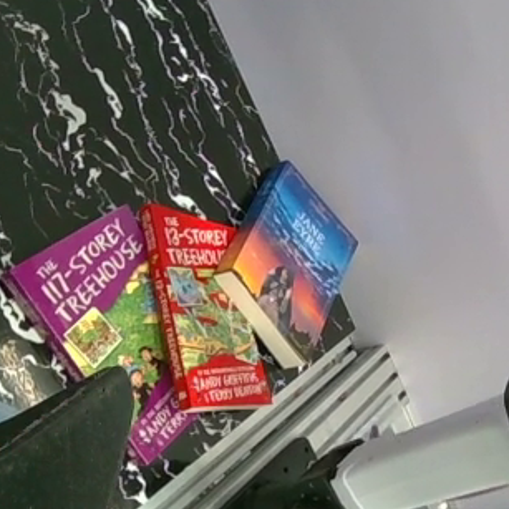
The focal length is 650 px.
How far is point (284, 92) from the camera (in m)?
0.812
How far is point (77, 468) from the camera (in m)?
0.114
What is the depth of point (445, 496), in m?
0.485
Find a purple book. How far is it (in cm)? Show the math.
Pixel: (85, 292)
Edge pixels: (65, 239), (175, 435)
Apparent size = √((175 − 65)² + (435 − 239)²) = 225 px
Real size ≈ 19.6 cm
Depth = focal length × real size ÷ apparent size = 650 × 19.6 ÷ 225 = 56.6 cm
